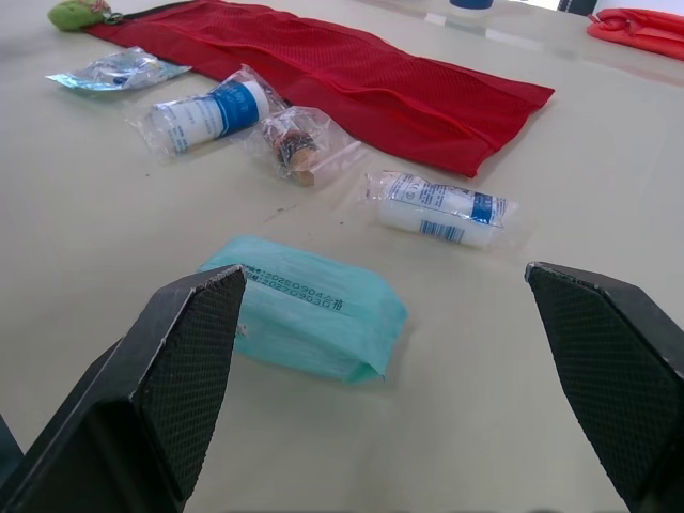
Of the teal tissue pack located at (306, 310) and the surface at (535, 124), which lies nearer to the camera?
The teal tissue pack located at (306, 310).
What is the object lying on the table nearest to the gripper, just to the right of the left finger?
A teal packet with dark printed text
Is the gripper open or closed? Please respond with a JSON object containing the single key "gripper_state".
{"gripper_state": "open"}
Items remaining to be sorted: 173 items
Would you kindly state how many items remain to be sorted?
There are 173 items remaining to be sorted.
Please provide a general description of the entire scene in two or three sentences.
The photograph shows a pale tabletop viewed from between two black gripper fingers. A teal packet lies in the foreground, with two white and blue cylindrical items in clear wrapping, a small clear bag and a shiny sachet behind it. A flat red mesh pouch lies farther back, and another red item is partly visible at the upper right.
